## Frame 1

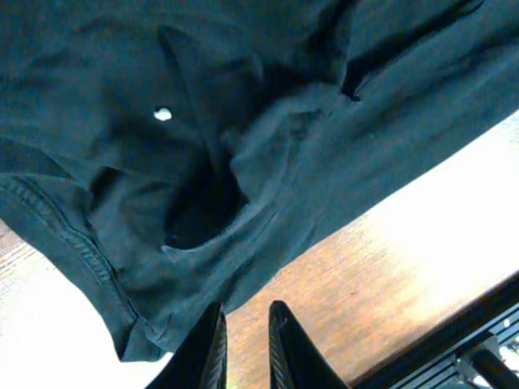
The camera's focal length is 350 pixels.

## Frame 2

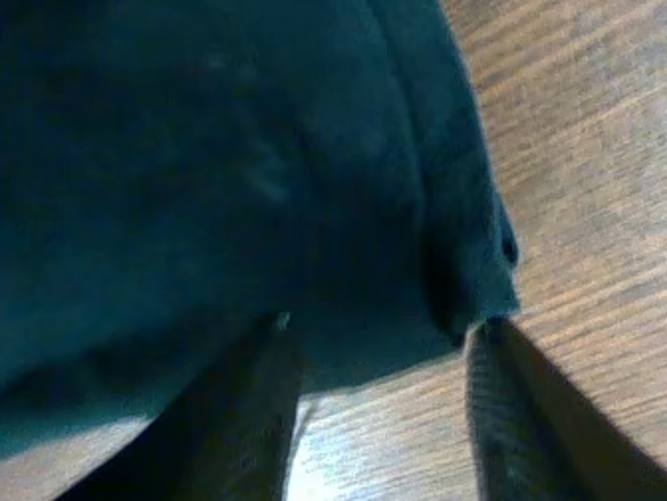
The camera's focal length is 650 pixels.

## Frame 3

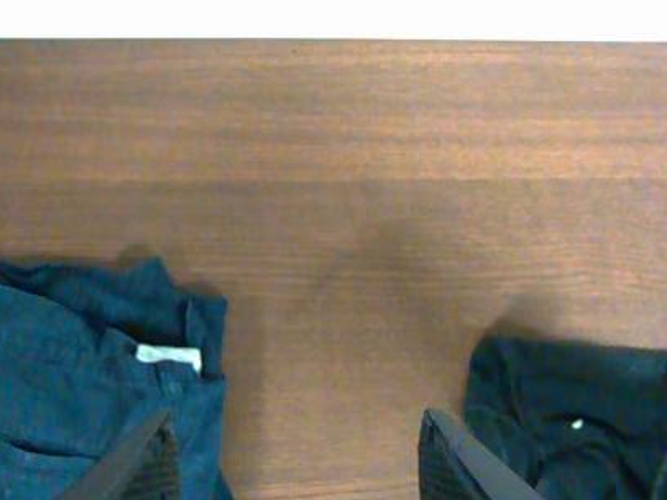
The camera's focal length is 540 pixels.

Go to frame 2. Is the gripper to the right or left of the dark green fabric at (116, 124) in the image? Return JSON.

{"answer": "right"}

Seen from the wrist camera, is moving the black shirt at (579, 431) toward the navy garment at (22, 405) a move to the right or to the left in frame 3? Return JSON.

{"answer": "left"}

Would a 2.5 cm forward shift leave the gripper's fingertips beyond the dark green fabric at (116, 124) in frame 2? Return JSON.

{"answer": false}

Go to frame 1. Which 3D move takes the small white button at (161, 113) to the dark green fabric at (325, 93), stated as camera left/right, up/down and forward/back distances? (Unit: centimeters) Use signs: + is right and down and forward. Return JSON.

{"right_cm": 8.3, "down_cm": -1.4, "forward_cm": 1.4}

